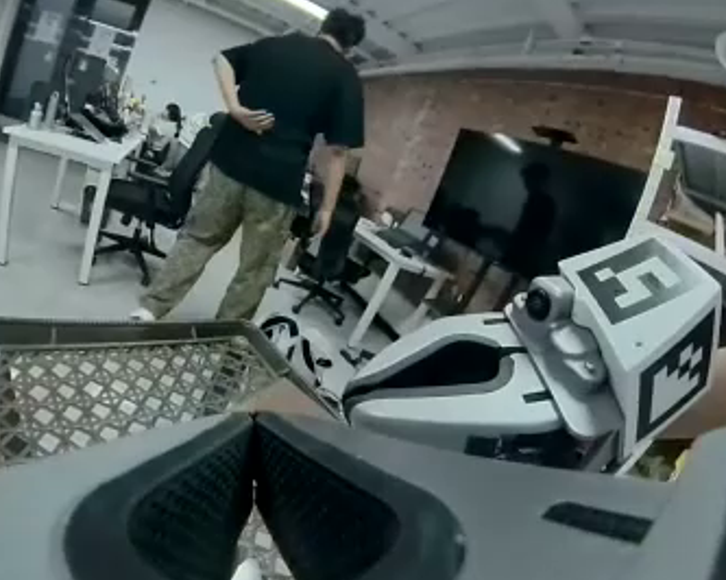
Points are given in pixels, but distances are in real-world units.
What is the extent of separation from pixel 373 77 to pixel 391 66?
1.390 ft

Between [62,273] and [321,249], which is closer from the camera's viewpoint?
[62,273]

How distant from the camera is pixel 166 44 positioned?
10.384 ft

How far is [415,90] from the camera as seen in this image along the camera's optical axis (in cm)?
334.8

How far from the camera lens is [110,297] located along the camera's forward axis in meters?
1.411

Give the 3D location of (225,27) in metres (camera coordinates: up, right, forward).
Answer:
(3.656, -1.638, 3.439)

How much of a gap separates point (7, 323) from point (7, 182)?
1369mm

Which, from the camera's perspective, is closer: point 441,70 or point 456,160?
point 456,160

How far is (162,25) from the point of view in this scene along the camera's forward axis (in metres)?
3.019

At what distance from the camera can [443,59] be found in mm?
2991

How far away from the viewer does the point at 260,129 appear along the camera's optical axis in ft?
3.619

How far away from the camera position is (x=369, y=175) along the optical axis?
3.672 meters

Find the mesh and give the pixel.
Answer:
[97, 384]

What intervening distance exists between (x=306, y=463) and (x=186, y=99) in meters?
4.994

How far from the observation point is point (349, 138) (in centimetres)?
118.9

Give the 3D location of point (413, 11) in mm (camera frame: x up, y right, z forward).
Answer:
(2651, 688, 2715)

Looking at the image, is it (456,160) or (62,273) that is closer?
(62,273)

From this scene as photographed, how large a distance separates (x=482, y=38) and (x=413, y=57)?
3.063ft
